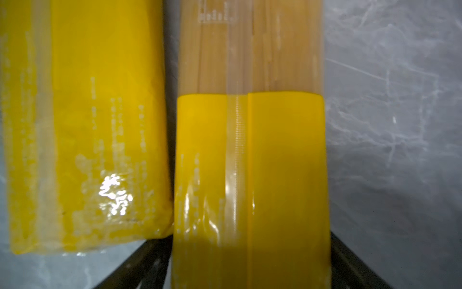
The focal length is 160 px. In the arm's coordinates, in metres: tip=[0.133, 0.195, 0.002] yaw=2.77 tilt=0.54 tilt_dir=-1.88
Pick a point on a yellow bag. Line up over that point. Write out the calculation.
Yellow bag: pixel (82, 76)
Going straight down, the gripper lands at: (239, 230)
Offset right in the image ≈ -0.070 m
Offset up in the image ≈ 0.075 m
Image right, in the arm's axes = (cos(yaw), sin(yaw)) = (cos(2.77), sin(2.77)) = (-0.932, 0.363)
Image up, in the arm's axes = (-sin(yaw), cos(yaw)) = (-0.363, -0.932)
Move = offset right * image right + offset up * image up = -0.070 * (-0.932, 0.363) + 0.075 * (-0.363, -0.932) = (0.038, -0.095) m
Target = tip + move = (0.133, 0.195) + (0.038, -0.095) = (0.171, 0.100) m
Length of the move = sqrt(0.038^2 + (-0.095)^2) = 0.102 m
Already lined up (within 0.02 m)? 0.102 >= 0.02, so no
